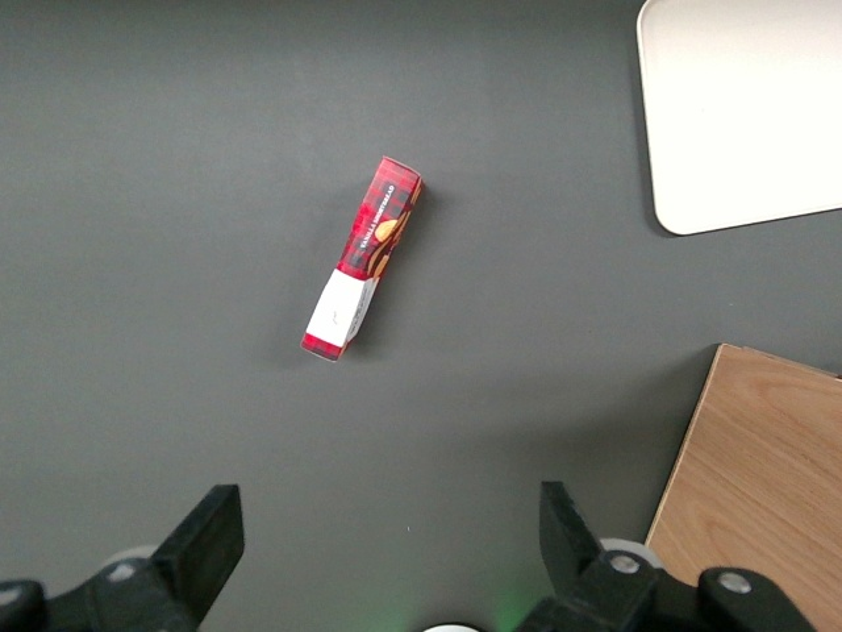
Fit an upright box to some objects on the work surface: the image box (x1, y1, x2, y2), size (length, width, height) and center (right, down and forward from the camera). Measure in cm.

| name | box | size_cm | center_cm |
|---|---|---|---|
| red and white box | [301, 157, 422, 361] | [20.7, 4.9, 11.1] | [-5.9, -6.0, 56.0] |

